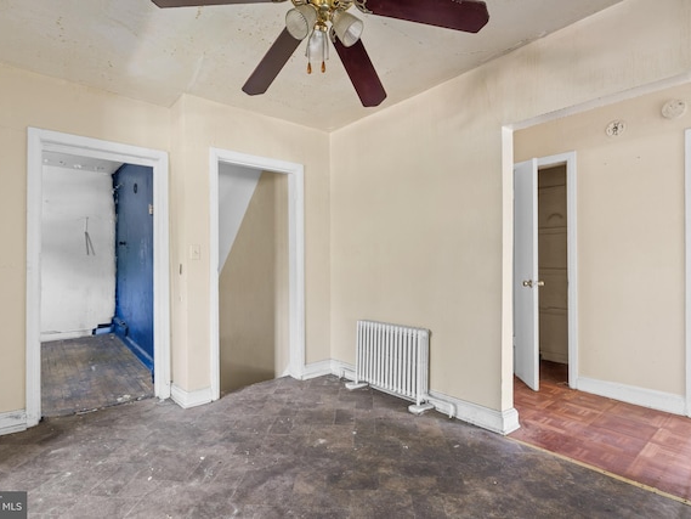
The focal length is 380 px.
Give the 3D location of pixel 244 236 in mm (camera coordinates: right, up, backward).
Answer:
(-1196, 274, -4414)

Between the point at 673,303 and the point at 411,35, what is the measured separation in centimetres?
268

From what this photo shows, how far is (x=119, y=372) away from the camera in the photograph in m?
3.73

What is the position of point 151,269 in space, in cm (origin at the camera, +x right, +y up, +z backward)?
(-194, -10, -369)

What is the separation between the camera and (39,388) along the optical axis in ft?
8.36

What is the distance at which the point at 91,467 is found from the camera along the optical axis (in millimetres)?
2034

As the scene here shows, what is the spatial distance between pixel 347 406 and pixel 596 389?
2084 millimetres

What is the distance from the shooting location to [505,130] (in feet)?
8.26

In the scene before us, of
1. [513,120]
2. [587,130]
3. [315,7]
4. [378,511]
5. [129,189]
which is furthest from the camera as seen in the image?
[129,189]

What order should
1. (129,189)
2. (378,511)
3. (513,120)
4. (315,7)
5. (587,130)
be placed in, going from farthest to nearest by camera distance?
(129,189), (587,130), (513,120), (378,511), (315,7)

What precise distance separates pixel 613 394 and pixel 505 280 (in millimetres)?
1571

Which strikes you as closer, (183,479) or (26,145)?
(183,479)

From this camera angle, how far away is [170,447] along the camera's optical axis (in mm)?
2262

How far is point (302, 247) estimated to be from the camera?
3.62 metres

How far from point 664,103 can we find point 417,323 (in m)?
2.44

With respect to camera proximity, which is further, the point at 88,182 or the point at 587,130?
the point at 88,182

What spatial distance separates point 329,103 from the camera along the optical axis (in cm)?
313

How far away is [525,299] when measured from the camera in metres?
3.35

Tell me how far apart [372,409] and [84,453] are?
74.3 inches

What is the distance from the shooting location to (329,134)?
3863 millimetres

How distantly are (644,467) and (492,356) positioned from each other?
0.92 meters

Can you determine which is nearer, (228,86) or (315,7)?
(315,7)

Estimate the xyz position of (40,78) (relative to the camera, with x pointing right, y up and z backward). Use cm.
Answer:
(-211, 125, -253)
